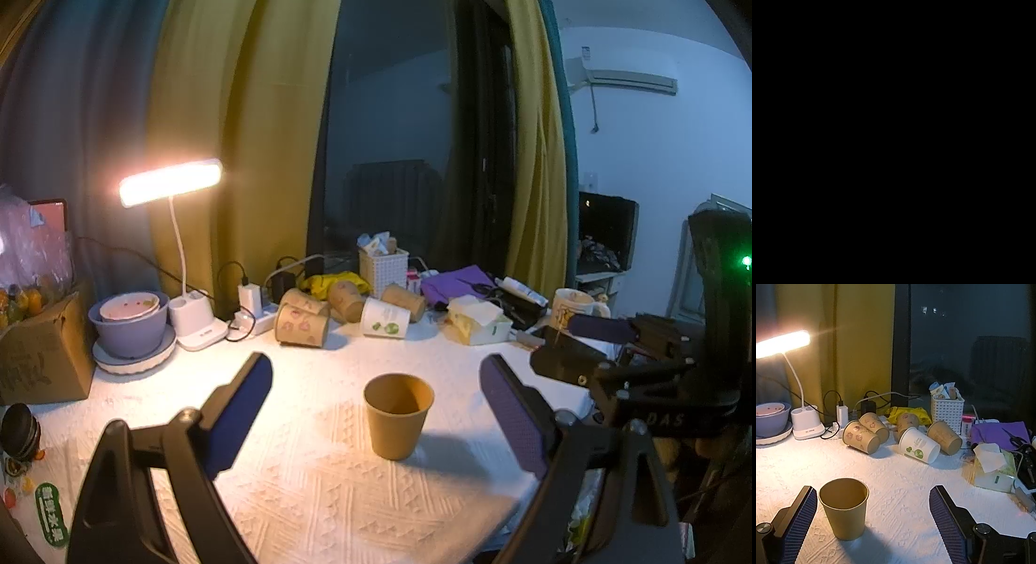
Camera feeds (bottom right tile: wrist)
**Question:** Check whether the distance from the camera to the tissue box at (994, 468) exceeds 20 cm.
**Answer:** Yes

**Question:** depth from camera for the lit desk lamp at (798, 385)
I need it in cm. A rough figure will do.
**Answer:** Around 58 cm.

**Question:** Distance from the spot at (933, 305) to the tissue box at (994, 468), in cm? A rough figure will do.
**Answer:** About 60 cm.

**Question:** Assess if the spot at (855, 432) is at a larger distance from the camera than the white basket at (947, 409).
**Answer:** No

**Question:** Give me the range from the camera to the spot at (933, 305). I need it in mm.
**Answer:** It's about 649 mm away.

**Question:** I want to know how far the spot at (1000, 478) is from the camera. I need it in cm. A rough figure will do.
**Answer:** Its depth is about 36 cm.

